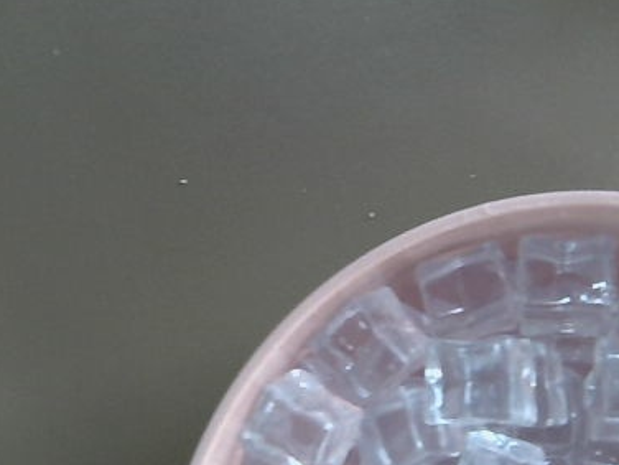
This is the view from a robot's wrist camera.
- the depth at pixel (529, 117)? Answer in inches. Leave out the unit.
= 11.1
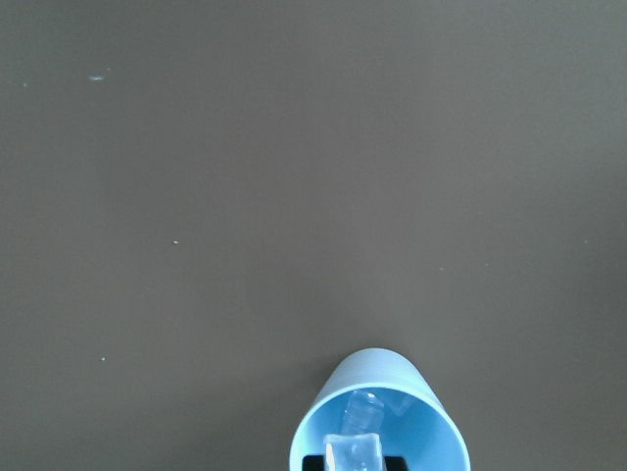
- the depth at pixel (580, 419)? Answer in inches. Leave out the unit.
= 10.3
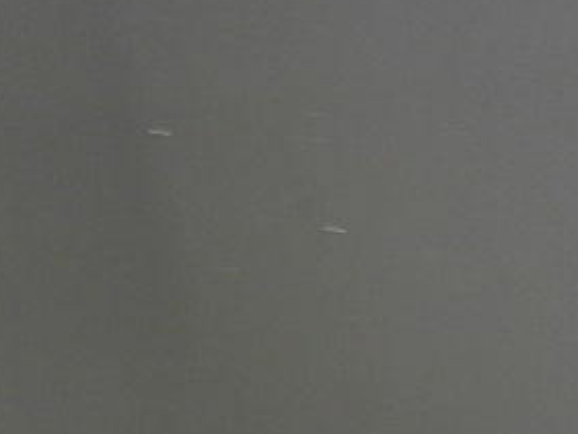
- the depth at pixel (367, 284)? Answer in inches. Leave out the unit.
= 13.1
